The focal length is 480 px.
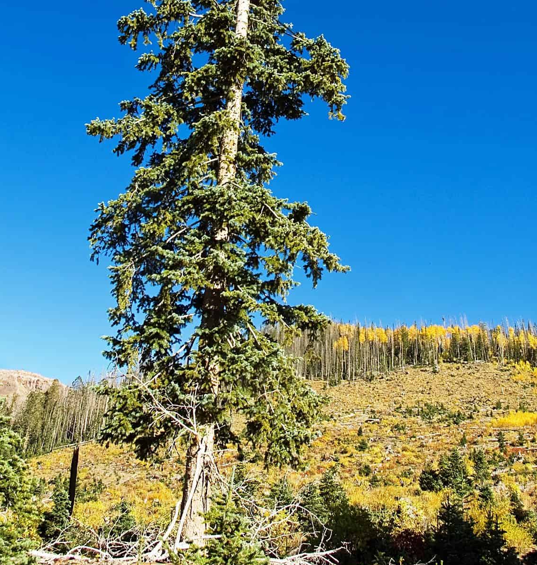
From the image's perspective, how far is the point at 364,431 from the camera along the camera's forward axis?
43.0 meters

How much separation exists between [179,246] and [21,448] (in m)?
3.06

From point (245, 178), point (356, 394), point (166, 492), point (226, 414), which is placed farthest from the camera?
point (356, 394)

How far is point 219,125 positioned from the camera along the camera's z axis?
6783 millimetres

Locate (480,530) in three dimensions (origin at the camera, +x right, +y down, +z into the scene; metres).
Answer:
(5.33, 6.22, 11.93)

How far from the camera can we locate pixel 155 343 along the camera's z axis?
246 inches

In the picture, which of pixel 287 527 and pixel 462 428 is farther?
pixel 462 428

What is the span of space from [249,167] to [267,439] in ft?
15.1

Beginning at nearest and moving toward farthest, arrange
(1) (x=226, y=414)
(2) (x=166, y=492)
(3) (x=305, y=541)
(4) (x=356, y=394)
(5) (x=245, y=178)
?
1. (1) (x=226, y=414)
2. (5) (x=245, y=178)
3. (3) (x=305, y=541)
4. (2) (x=166, y=492)
5. (4) (x=356, y=394)

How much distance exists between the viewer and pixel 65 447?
60800 millimetres

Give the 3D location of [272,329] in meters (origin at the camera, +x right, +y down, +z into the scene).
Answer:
(0.07, 0.83, 8.37)

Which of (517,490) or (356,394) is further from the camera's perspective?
(356,394)

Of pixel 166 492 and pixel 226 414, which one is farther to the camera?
pixel 166 492

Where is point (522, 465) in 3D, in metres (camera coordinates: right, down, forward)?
(14.35, 10.30, 26.72)

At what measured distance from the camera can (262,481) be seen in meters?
6.24

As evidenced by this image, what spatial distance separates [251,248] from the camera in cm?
750

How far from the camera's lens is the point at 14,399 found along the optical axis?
60.8m

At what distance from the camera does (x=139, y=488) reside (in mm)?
27973

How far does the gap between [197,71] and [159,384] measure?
4759 mm

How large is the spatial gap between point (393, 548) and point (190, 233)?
365 inches

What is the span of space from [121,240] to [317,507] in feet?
33.9

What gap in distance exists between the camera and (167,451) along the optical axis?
631 cm

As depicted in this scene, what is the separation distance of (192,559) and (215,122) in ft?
17.5
